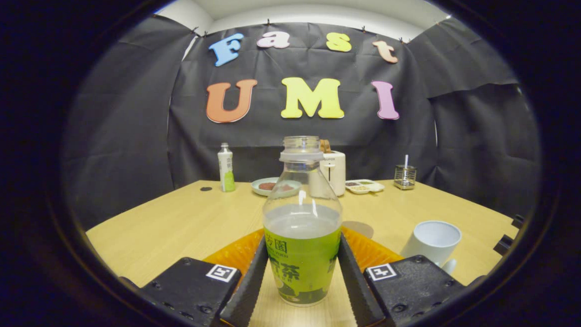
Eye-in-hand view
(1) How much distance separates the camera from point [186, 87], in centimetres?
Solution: about 74.5 cm
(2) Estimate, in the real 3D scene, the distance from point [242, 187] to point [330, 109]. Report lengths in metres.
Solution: about 0.625 m
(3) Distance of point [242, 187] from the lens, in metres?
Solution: about 0.663 m
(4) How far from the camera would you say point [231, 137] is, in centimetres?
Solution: about 79.4 cm
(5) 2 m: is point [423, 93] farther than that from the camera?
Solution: no
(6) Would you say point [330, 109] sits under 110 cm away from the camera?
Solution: yes
